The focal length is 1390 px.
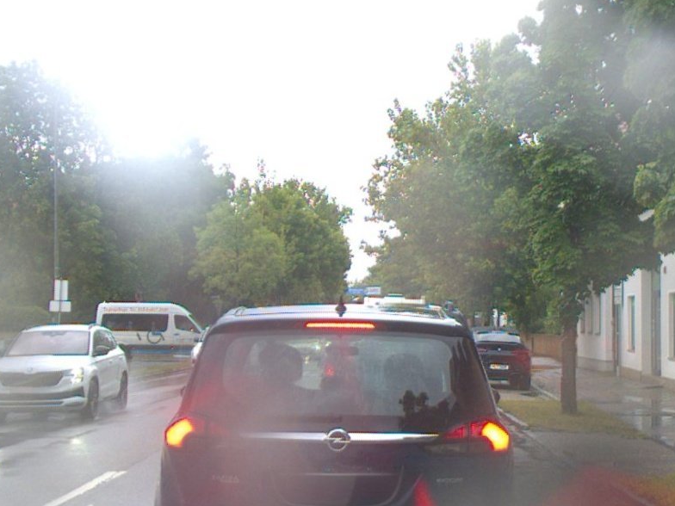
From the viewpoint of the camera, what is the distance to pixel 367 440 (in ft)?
20.4

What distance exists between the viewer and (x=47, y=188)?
55160 millimetres

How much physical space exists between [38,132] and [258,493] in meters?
49.4

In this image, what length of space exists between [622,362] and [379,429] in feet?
128

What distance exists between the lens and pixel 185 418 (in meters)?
6.41

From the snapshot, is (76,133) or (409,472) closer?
(409,472)

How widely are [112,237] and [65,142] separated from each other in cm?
382

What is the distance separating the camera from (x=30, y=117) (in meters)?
52.3

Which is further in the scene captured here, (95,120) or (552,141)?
(95,120)

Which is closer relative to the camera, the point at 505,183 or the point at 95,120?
the point at 505,183

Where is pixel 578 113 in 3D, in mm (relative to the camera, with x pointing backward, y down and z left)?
(-22745, -2194, -3950)

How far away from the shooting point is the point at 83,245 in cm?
5177

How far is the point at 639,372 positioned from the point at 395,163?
1682 centimetres

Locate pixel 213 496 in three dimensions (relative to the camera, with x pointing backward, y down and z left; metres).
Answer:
(-6.26, 1.05, 0.56)

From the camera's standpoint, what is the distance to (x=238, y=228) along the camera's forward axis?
7068 centimetres

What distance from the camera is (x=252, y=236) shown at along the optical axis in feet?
228

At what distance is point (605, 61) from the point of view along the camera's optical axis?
23196mm

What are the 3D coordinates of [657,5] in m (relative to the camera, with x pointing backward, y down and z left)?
(-10.71, -1.82, -2.47)

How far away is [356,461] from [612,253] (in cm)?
1777

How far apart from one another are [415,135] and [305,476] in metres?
44.5

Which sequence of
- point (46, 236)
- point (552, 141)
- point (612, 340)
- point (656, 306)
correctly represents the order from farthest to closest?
point (46, 236)
point (612, 340)
point (656, 306)
point (552, 141)

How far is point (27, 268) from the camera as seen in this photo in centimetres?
5061

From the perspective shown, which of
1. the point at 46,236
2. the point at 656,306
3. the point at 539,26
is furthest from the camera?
the point at 46,236
